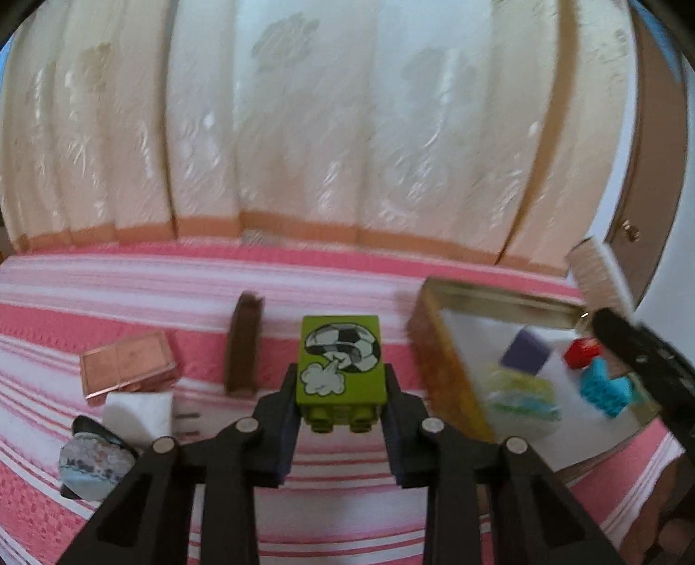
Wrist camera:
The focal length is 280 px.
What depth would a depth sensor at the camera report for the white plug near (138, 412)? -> About 0.116 m.
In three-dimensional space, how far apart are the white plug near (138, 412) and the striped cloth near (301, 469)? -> About 0.102 m.
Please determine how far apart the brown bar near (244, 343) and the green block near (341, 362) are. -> About 0.120 m.
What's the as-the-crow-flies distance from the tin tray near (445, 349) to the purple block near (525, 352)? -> About 0.100 m.
